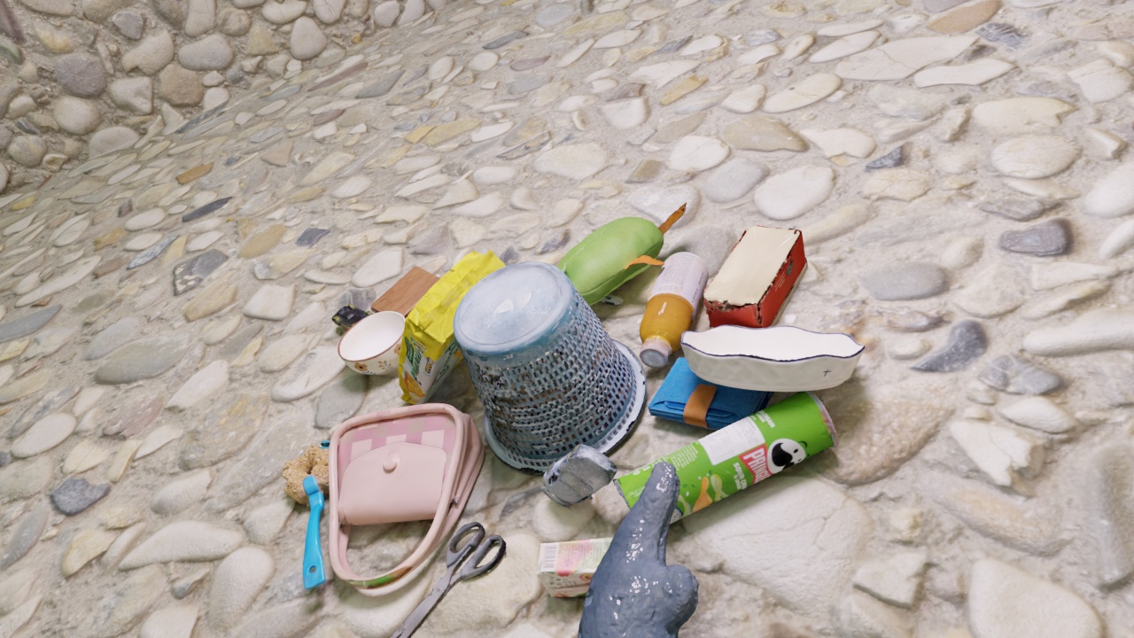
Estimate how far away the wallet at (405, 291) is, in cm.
139.7
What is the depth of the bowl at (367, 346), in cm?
126.2
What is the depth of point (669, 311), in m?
1.069
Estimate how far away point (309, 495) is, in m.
1.018
